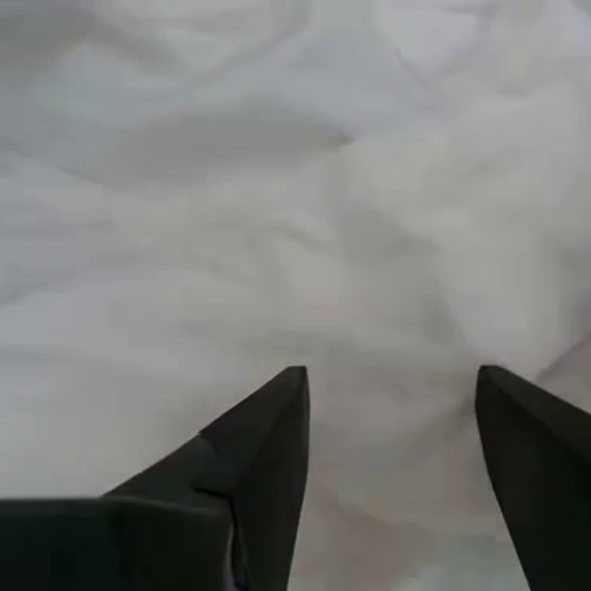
The Euclidean distance from the gripper fingertips to the cloth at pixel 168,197 is 82 mm.
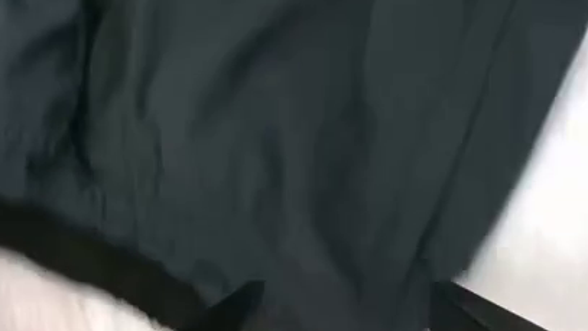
The Euclidean distance from the gripper fingertips to the black garment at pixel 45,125 is 248 mm.
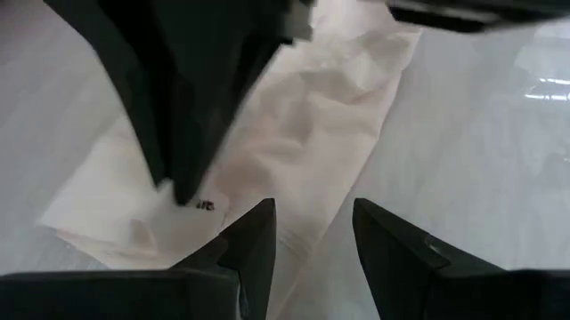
The Euclidean distance from the gripper fingertips to the cloth at pixel 304,136 is 50 mm.
